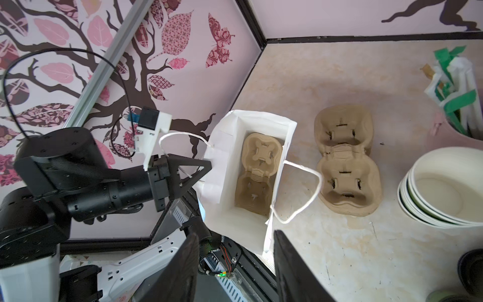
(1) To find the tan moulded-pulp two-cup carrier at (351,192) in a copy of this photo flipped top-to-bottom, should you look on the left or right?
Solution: right
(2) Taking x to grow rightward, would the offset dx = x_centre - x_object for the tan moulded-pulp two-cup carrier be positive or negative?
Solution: negative
